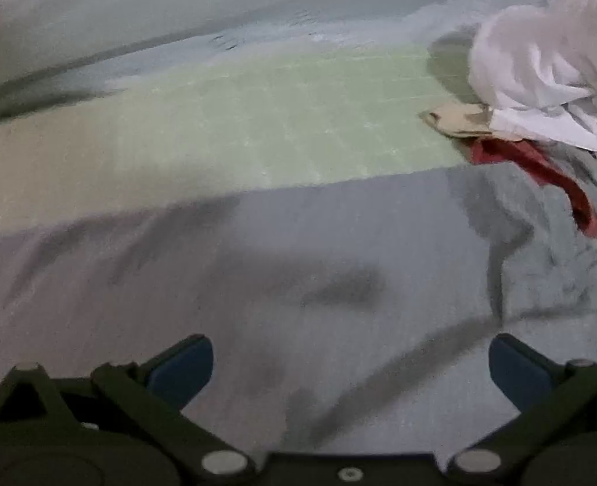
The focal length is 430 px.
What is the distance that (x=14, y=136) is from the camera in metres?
0.378

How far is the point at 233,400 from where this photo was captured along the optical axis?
20.6cm

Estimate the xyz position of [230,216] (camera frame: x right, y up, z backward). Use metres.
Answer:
(-0.048, 0.018, -0.298)

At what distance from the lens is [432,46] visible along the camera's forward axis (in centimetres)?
53.6

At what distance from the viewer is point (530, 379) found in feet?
0.307

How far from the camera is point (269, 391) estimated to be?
21.0 cm

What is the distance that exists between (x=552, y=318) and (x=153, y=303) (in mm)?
245

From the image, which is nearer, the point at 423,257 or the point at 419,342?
the point at 419,342

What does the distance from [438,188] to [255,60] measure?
0.283 m

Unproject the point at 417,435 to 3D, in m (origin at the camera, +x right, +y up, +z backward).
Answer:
(0.056, -0.095, -0.192)

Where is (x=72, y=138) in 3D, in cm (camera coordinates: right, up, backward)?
(-22.2, 9.8, -37.0)

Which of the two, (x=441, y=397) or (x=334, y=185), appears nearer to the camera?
(x=441, y=397)

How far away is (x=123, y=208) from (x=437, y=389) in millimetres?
244

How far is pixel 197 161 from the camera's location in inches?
13.45

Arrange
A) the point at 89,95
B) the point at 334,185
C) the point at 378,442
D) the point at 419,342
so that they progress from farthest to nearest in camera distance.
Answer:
the point at 89,95
the point at 334,185
the point at 419,342
the point at 378,442

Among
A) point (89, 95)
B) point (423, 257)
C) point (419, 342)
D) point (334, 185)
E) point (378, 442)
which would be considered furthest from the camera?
point (89, 95)

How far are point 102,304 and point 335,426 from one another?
0.154m

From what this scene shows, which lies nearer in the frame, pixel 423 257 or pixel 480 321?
pixel 480 321

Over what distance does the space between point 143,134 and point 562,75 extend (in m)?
0.387

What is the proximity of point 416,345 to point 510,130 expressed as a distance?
0.237m

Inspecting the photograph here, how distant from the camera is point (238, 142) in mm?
360

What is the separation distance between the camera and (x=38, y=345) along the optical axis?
221mm

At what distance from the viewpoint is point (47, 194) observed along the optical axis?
0.314 m
